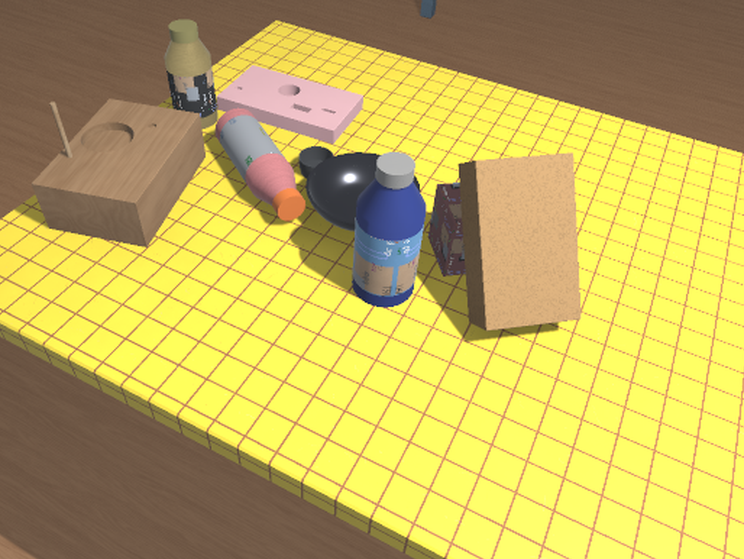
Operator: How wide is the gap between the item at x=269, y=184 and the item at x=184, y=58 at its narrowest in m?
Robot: 0.047
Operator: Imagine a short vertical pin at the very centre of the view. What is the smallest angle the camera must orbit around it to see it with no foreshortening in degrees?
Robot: 47
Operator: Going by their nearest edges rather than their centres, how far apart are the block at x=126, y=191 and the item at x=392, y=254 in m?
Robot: 0.199
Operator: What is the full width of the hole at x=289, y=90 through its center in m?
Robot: 0.027
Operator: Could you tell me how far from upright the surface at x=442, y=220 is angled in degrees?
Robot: 0
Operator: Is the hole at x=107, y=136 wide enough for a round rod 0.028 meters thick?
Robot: Yep.
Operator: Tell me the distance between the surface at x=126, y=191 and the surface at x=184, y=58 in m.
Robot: 0.191
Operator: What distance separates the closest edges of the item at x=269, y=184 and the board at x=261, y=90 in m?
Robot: 0.034
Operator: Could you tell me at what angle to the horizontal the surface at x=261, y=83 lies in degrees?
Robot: 0
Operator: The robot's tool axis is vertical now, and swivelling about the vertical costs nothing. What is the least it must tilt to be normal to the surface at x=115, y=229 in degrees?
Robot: 90
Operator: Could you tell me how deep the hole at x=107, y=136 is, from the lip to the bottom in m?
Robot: 0.010
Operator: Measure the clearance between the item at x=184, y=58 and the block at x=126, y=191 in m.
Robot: 0.043
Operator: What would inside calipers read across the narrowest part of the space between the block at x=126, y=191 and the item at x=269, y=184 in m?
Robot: 0.015
